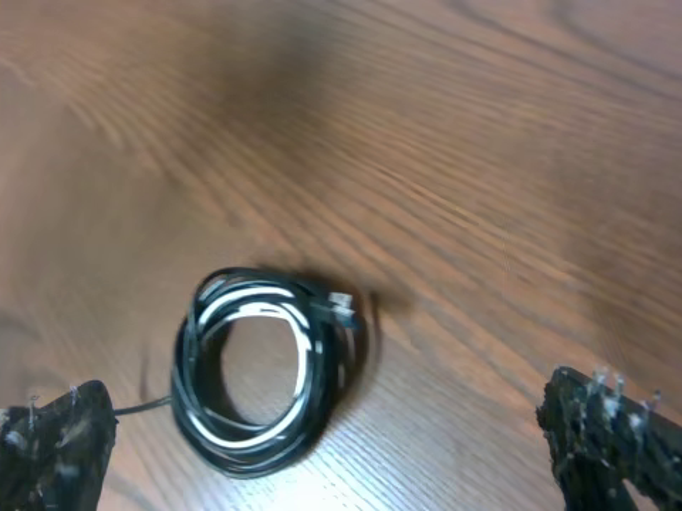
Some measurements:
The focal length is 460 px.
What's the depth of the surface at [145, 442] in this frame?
Somewhere near 32.4 centimetres.
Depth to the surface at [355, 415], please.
Somewhere near 27.6 centimetres.
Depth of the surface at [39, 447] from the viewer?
Maybe 7.1 centimetres.
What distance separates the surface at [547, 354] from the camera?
Looks like 24.9 centimetres.
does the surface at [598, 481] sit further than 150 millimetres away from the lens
no
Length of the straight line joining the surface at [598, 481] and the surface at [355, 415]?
I get 20.2 centimetres.
